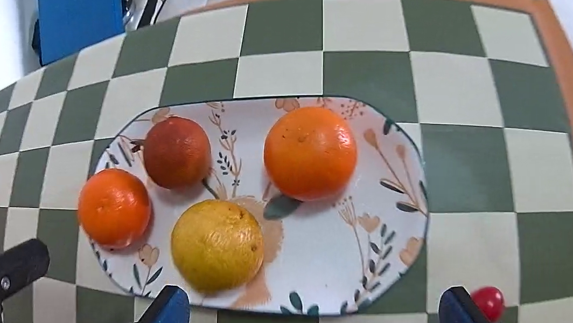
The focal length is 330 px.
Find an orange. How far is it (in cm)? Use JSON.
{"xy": [310, 149], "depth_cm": 20.6}
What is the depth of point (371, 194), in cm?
24.3
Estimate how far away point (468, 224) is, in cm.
23.9
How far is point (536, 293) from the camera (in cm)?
21.9
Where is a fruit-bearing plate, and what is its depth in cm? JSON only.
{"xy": [334, 255], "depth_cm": 23.6}
